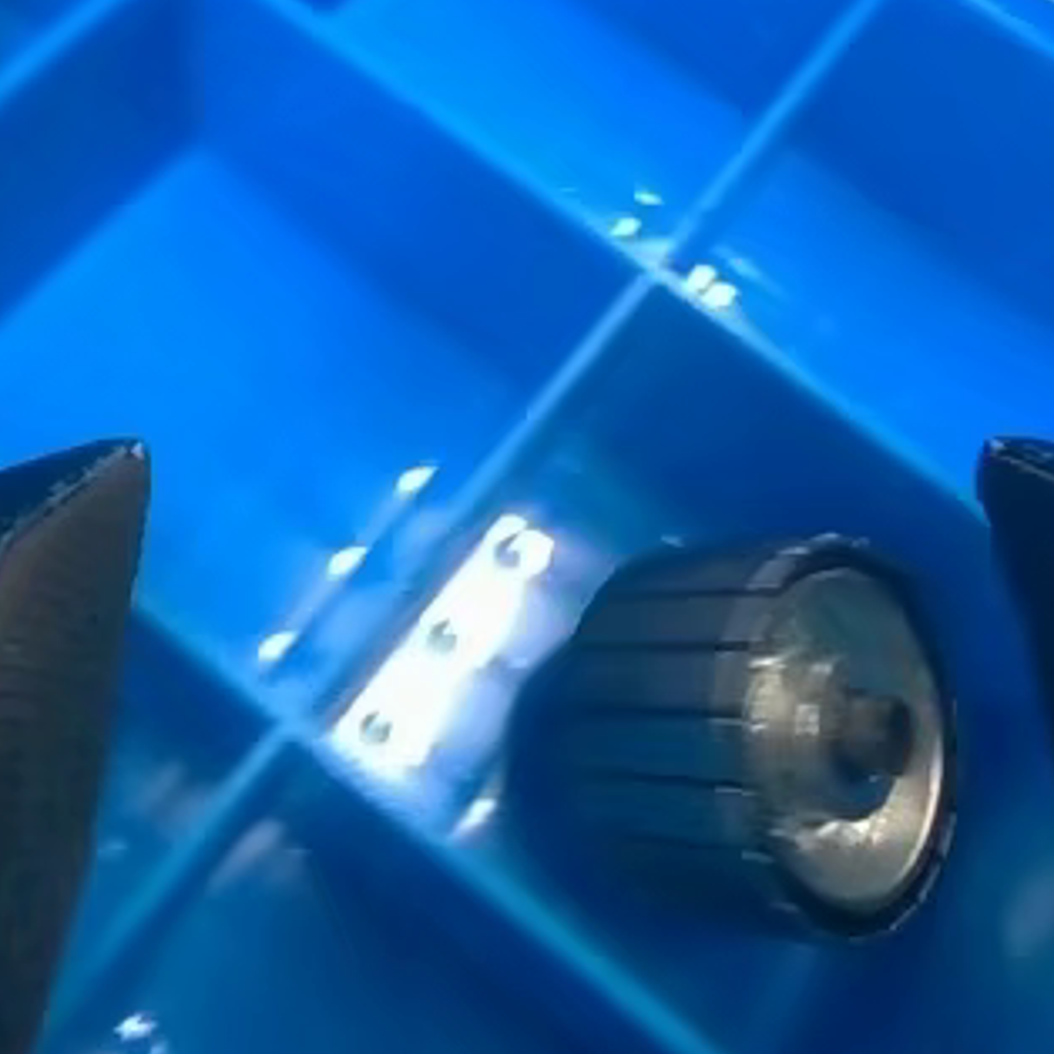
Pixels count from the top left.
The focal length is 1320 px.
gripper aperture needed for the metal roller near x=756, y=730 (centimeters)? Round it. 4
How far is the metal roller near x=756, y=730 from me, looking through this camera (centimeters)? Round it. 10
